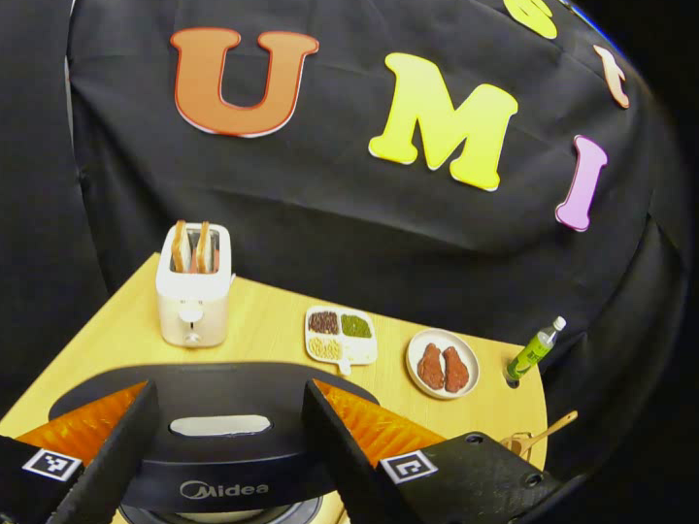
Input: Find the distance between the table at pixel [273, 325] and the camera. (Unit: millimetres) A rough figure will do. Just the number.
Output: 608
Input: Estimate the distance from the camera to the spot at [191, 189]. (Unit: millimetres) A rough figure will do. Just the number.
Output: 662
Input: The spot at [378, 174] — depth, in millimetres? A rough figure will do. Just the number.
Output: 690
Input: What is the distance between the camera and the spot at [322, 254], in millimetres? A rough figure will do. Just the number.
Output: 798
